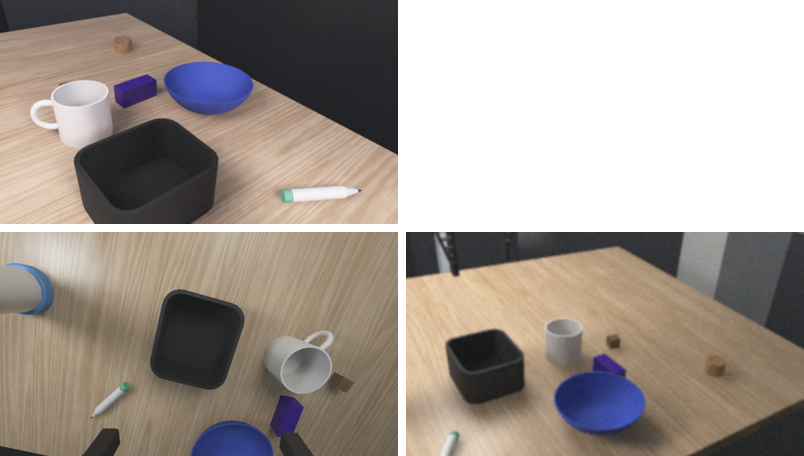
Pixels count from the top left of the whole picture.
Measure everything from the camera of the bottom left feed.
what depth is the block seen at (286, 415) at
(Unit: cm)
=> Approximately 36.6 cm.
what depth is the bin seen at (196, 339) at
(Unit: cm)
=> Approximately 36.0 cm.
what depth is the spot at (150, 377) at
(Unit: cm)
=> Approximately 38.3 cm.
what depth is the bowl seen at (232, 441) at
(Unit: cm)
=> Approximately 42.3 cm.
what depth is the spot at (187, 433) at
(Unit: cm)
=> Approximately 42.0 cm.
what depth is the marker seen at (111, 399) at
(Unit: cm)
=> Approximately 37.5 cm.
